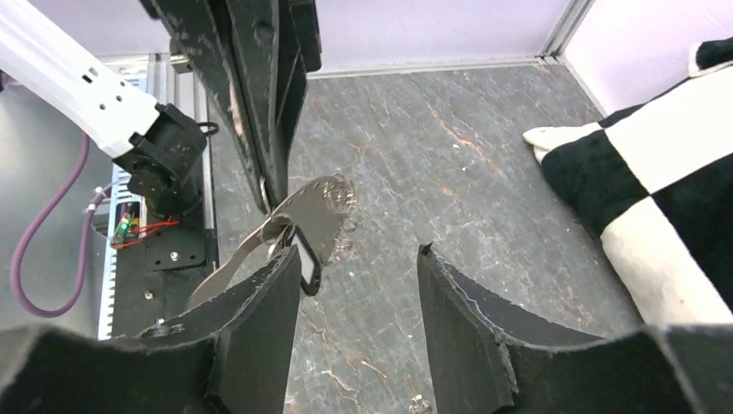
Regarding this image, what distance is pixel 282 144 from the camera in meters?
0.20

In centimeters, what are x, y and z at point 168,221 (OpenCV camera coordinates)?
(-25.0, 1.8, 50.6)

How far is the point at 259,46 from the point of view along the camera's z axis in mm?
162

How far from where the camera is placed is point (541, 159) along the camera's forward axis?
0.65 metres

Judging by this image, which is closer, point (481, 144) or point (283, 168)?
point (283, 168)

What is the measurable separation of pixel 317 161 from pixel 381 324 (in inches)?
10.27

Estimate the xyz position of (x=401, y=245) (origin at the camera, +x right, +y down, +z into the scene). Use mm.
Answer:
(47, 52, 552)

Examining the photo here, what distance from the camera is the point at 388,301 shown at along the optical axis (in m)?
0.51

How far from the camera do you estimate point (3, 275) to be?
0.46 m

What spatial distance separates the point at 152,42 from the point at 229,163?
276mm

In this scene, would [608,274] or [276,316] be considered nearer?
[276,316]

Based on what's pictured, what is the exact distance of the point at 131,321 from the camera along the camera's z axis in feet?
1.46

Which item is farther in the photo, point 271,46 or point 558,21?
point 558,21

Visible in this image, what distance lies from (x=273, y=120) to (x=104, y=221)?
17.51 inches

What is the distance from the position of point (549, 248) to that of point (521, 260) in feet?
0.17

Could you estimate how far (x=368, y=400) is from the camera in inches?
17.40

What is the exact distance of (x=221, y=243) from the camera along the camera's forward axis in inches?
20.38

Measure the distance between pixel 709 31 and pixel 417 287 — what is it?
0.58 meters

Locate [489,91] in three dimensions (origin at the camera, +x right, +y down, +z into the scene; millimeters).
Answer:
(228, -216, 754)

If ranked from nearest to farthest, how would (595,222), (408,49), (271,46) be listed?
(271,46)
(595,222)
(408,49)

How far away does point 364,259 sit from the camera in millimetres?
533

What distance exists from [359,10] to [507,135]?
33.9 cm

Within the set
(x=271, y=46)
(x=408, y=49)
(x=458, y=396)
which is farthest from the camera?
(x=408, y=49)
